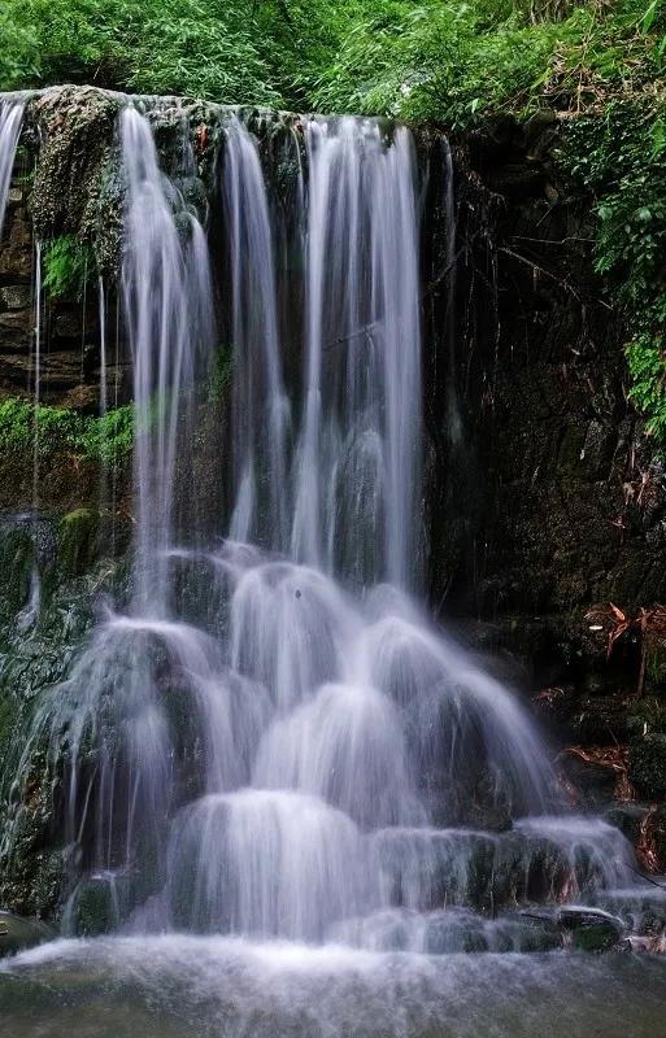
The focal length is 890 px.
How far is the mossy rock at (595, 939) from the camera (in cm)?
464.5
